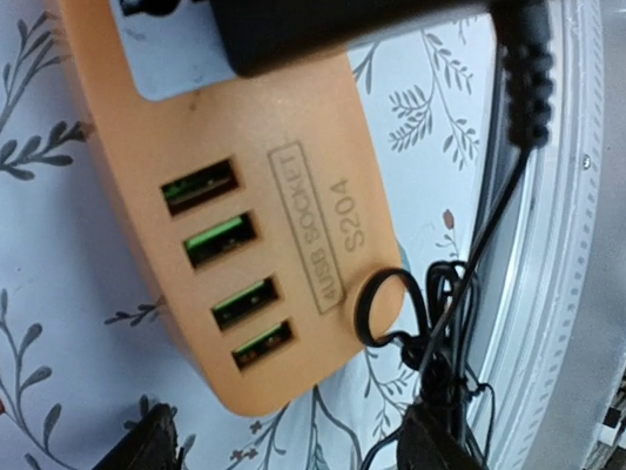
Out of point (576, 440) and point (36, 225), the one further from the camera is point (576, 440).
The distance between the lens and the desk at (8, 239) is 68 millimetres.
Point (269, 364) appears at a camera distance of 72 millimetres.
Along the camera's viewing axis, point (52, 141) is 70 millimetres out.
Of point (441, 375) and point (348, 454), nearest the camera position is point (441, 375).
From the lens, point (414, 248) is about 135 millimetres away.
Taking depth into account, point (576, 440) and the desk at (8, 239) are 544 millimetres apart.
